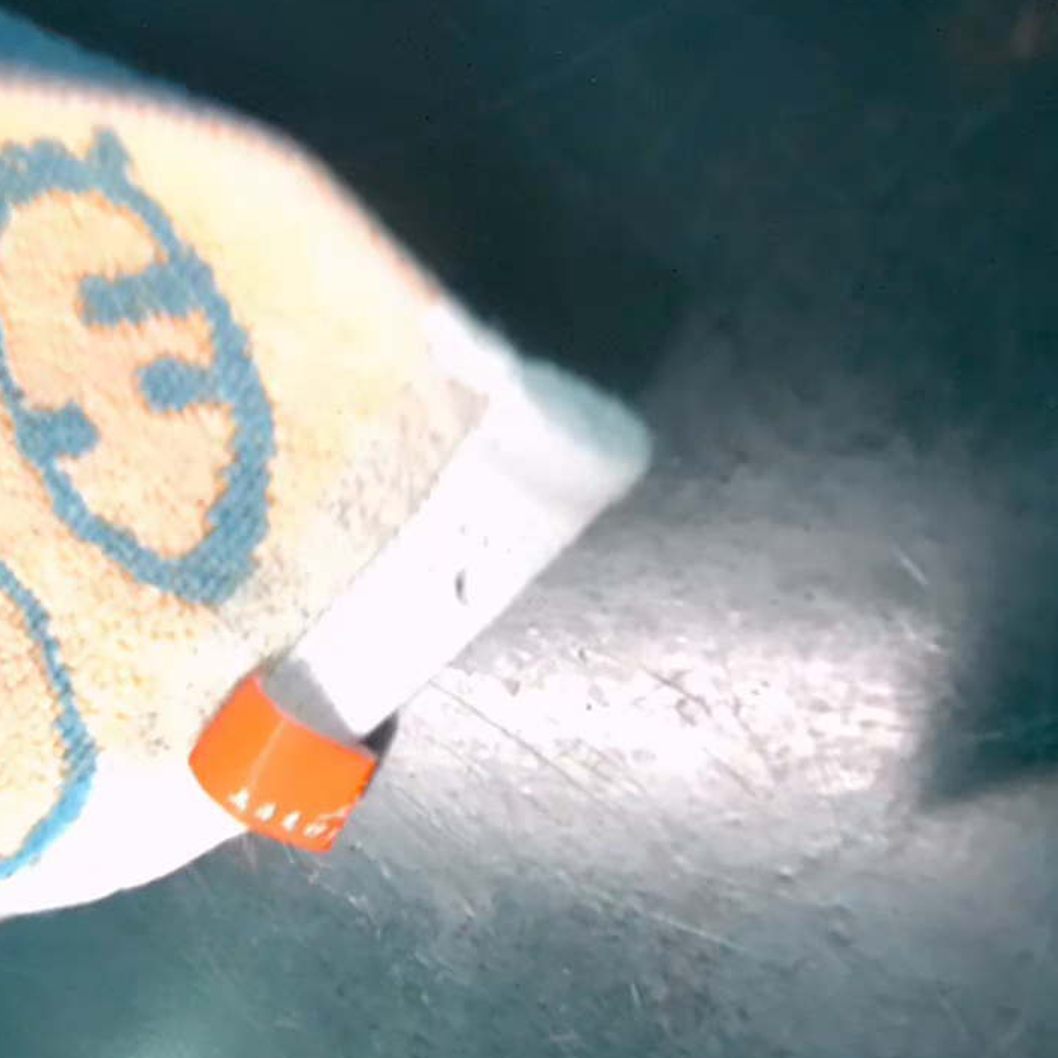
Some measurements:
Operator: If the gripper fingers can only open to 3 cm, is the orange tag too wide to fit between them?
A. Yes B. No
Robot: B
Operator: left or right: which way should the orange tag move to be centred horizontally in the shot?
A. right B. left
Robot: A
